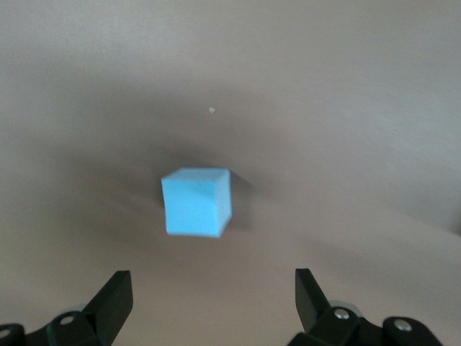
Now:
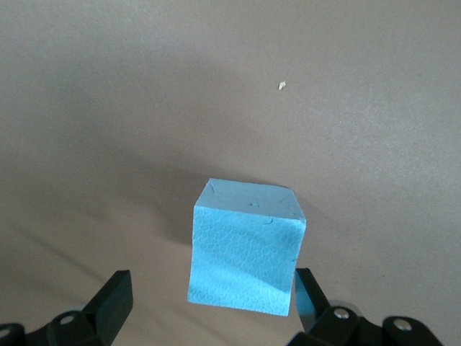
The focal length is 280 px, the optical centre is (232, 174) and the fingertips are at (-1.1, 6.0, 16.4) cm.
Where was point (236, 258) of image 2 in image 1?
[187, 205]
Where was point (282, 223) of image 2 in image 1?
[206, 184]
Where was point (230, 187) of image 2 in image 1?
[189, 171]
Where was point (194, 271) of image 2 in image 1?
[168, 216]
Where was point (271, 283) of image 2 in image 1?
[207, 217]
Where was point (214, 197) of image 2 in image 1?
[175, 175]
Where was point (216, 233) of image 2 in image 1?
[174, 193]
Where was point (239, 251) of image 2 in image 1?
[187, 202]
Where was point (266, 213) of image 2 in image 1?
[198, 181]
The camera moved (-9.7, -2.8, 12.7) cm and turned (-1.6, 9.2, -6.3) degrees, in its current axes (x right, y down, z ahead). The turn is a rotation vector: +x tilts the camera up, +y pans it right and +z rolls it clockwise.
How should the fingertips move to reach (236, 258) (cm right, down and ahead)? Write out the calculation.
Same point in image 1: (187, 205)
Lens distortion: small
Without the rotation = (187, 205) rotated by (1.6, -9.2, 6.3) degrees = (137, 190)
Parallax in x = 137 - 236 = -99 px
Pixels from centre = 137 - 232 = -95 px
Depth = (focal length * move right - pixels from centre * move ahead) / parallax = (280 * (-9.7) - (-95) * 12.7) / (-99) = (-2716 - (-1206.5)) / (-99) = -1509.5 / (-99) = 15.2 cm
Right of the camera = (x - centre x) * depth / focal length = (236 - 232) * 15.2 / 280 = 0.2 cm
Down from the camera = (y - centre y) * depth / focal length = (258 - 174) * 15.2 / 280 = 4.6 cm
Offset = (right, down, depth) - fingertips = (0.2, 4.6, 15.2) - (-1.1, 6.0, 16.4) = (1.3, -1.4, -1.2) cm
Between the fingers? maybe
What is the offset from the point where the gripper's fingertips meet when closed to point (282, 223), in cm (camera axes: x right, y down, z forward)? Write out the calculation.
Same point in image 1: (206, 184)
Lens distortion: small
Without the rotation = (206, 184) rotated by (1.6, -9.2, 6.3) degrees = (159, 171)
Parallax in x = 159 - 282 = -123 px
Pixels from centre = 159 - 232 = -73 px
Depth = (focal length * move right - pixels from centre * move ahead) / parallax = (280 * (-9.7) - (-73) * 12.7) / (-123) = (-2716 - (-927.1)) / (-123) = -1788.9 / (-123) = 14.5 cm
Right of the camera = (x - centre x) * depth / focal length = (282 - 232) * 14.5 / 280 = 2.6 cm
Down from the camera = (y - centre y) * depth / focal length = (223 - 174) * 14.5 / 280 = 2.5 cm
Offset = (right, down, depth) - fingertips = (2.6, 2.5, 14.5) - (-1.1, 6.0, 16.4) = (3.7, -3.5, -1.9) cm
Between the fingers? no
